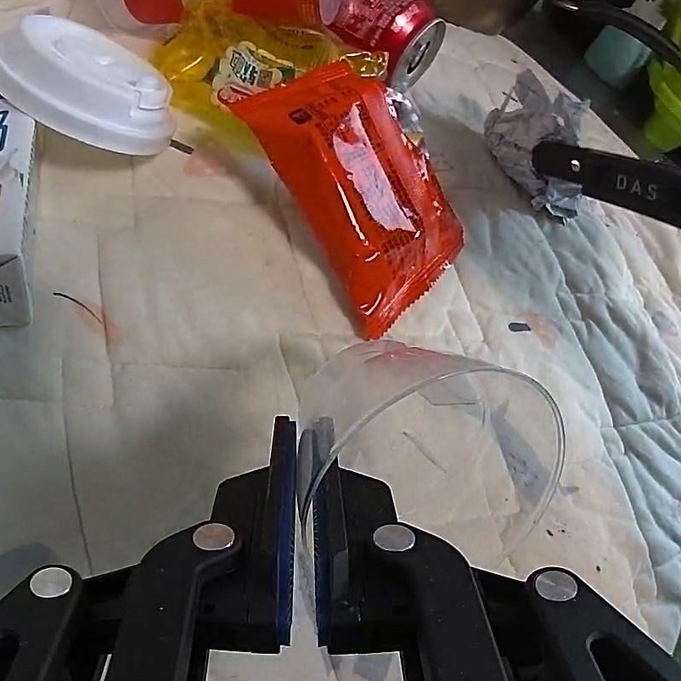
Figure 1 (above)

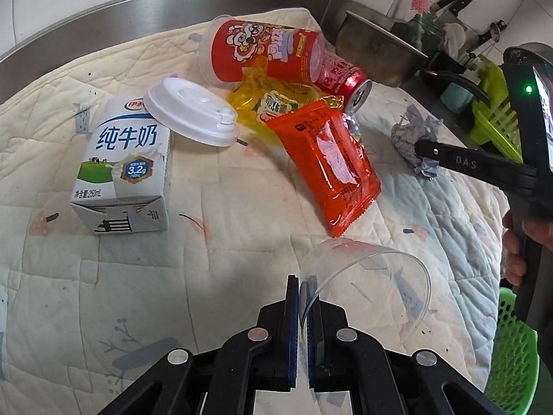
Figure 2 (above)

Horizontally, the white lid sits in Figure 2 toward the left.
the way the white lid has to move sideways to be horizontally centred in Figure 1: right.
